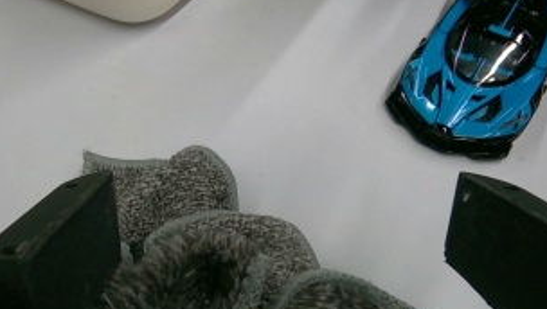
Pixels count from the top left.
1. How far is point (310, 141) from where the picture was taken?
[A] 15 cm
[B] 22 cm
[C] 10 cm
[B]
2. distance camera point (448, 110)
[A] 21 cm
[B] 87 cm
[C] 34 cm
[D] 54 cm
[A]
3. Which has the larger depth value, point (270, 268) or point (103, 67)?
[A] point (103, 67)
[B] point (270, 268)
[A]
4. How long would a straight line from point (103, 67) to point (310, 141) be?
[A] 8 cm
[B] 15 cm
[B]
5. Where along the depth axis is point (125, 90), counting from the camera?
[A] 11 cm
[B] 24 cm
[B]
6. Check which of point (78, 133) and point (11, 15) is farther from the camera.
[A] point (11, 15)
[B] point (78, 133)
[A]
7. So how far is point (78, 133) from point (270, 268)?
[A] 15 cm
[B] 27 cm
[A]
